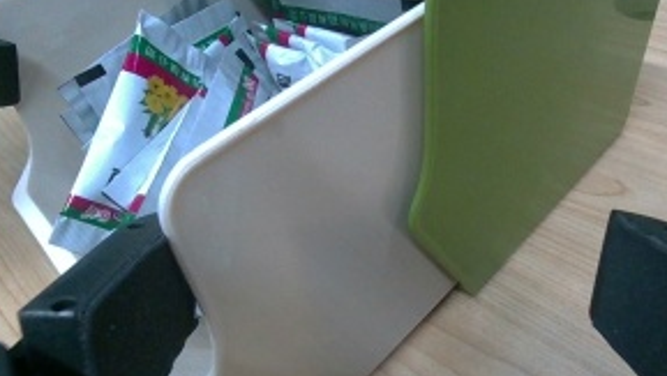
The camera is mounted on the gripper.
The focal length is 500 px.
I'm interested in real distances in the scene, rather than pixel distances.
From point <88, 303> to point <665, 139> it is 9.7 inches.
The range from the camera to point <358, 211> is 4.1 inches.
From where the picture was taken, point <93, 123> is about 7.3 inches away.
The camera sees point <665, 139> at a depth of 8.9 inches.
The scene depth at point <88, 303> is 2.4 inches.
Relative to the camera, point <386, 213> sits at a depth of 4.9 inches.
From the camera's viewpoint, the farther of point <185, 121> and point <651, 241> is point <185, 121>.
